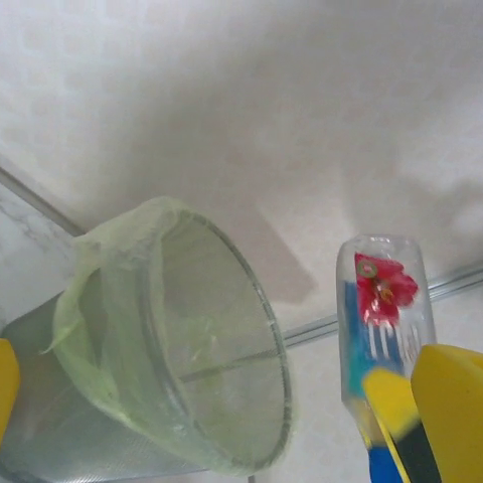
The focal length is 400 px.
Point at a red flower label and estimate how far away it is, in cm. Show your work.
Position in the image: (385, 289)
Endpoints: (357, 288), (416, 292)
Span in pixels = √((416 − 357)² + (292 − 288)²) = 59 px
Physical span ≈ 3.7 cm
Distance from the camera = focal length × physical span / span in pixels = 400 × 3.7 / 59 = 25.1 cm
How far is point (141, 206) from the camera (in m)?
0.37
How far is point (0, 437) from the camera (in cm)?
8.8
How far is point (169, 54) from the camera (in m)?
0.49
